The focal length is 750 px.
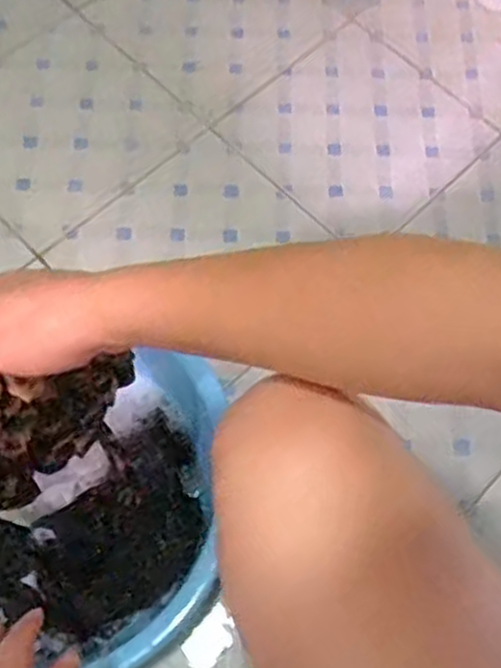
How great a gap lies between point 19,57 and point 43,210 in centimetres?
28.0

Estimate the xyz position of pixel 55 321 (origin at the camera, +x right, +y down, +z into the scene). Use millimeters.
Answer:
(-108, -7, 423)

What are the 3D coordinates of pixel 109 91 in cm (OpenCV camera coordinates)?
(-20.5, -35.3, 108.2)

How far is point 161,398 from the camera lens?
0.86 meters

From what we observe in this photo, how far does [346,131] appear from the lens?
1070 mm

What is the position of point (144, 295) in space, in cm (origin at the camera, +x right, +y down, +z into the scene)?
(-5.7, -2.1, 40.6)

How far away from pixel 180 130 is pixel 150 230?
169mm

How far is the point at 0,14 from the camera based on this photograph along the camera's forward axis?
1140 mm

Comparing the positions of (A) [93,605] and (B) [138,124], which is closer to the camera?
(A) [93,605]

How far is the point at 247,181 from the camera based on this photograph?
1019mm

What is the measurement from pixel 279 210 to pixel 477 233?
0.27 meters

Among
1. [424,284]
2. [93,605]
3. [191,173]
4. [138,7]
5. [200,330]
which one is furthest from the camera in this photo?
[138,7]

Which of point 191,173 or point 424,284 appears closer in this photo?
point 424,284

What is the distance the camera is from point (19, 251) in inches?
38.52

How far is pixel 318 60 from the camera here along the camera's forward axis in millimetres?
1100

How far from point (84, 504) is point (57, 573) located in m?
0.07

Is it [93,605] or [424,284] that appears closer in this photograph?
[424,284]

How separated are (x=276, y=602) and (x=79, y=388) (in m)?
0.24

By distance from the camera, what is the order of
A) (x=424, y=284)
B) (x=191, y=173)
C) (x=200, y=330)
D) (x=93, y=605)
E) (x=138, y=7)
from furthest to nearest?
(x=138, y=7), (x=191, y=173), (x=93, y=605), (x=200, y=330), (x=424, y=284)

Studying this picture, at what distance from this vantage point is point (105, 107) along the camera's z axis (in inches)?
42.25

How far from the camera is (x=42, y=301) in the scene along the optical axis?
0.43m

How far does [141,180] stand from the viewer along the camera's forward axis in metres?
1.03

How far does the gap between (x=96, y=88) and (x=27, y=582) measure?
69.3 cm
